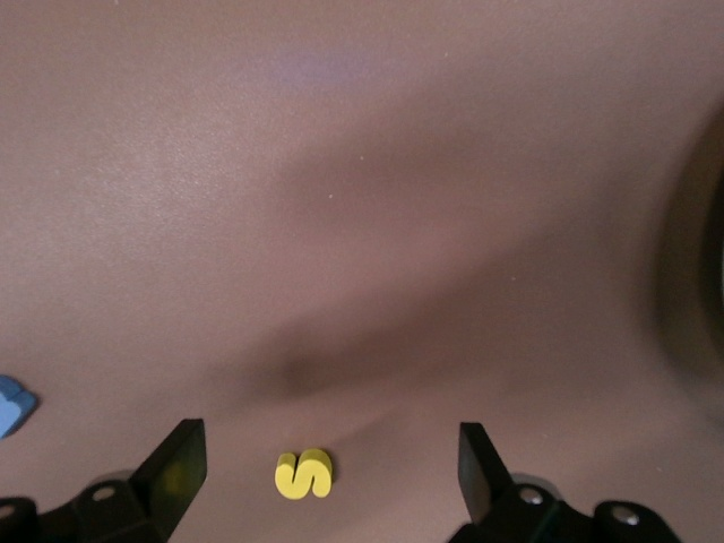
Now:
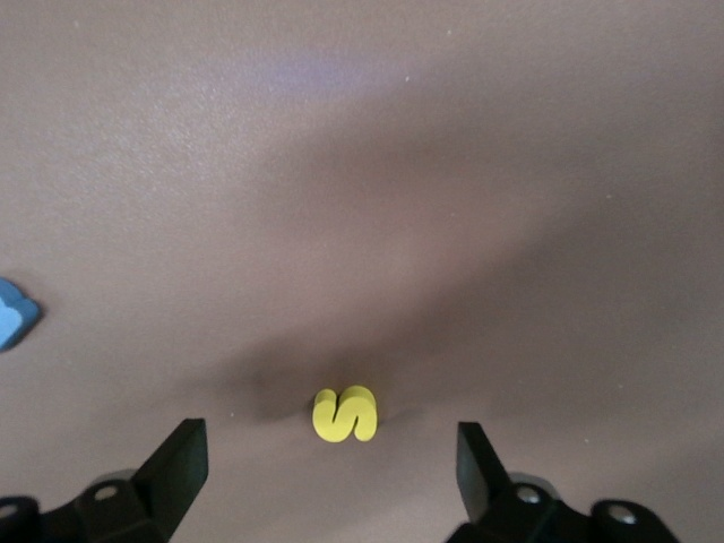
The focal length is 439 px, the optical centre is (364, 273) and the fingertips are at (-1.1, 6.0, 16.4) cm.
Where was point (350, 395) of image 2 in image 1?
[307, 458]
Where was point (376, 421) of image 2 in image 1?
[329, 478]
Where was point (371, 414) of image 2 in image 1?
[325, 474]
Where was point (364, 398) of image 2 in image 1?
[319, 461]
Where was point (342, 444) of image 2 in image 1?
[301, 501]
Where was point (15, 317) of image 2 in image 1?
[15, 409]
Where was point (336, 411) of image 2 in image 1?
[295, 472]
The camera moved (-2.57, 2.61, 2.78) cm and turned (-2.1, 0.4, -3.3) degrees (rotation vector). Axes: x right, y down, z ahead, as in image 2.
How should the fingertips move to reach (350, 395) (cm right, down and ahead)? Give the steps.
In image 1: (307, 458)
Lens distortion: small
Corrected for the turn = (307, 458) rotated by (2.1, -0.4, 3.3) degrees = (295, 436)
Shift in x = 295 - 350 = -55 px
Pixels from centre = 295 - 364 = -69 px
Depth = (focal length · move right - pixels from centre · move ahead) / shift = (439 · (-2.57) - (-69) · 2.78) / (-55) = (-1128.23 - (-191.82)) / (-55) = -936.41 / (-55) = 17.0 cm
Right of the camera = (x - centre x) · depth / focal length = (350 - 364) · 17.0 / 439 = -0.5 cm
Down from the camera = (y - centre y) · depth / focal length = (395 - 273) · 17.0 / 439 = 4.7 cm
Offset = (right, down, depth) - fingertips = (-0.5, 4.7, 17.0) - (-1.1, 6.0, 16.4) = (0.6, -1.3, 0.6) cm
Is that point where the fingertips would close? maybe
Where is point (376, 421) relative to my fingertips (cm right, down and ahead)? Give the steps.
In image 1: (329, 478)
Lens distortion: small
Corrected for the turn = (329, 478) rotated by (2.1, -0.4, 3.3) degrees = (315, 456)
Shift in x = 315 - 376 = -61 px
Pixels from centre = 315 - 364 = -49 px
Depth = (focal length · move right - pixels from centre · move ahead) / shift = (439 · (-2.57) - (-49) · 2.78) / (-61) = (-1128.23 - (-136.22)) / (-61) = -992.01 / (-61) = 16.3 cm
Right of the camera = (x - centre x) · depth / focal length = (376 - 364) · 16.3 / 439 = 0.4 cm
Down from the camera = (y - centre y) · depth / focal length = (421 - 273) · 16.3 / 439 = 5.5 cm
Offset = (right, down, depth) - fingertips = (0.4, 5.5, 16.3) - (-1.1, 6.0, 16.4) = (1.5, -0.5, -0.1) cm
Is that point where the fingertips would close? yes
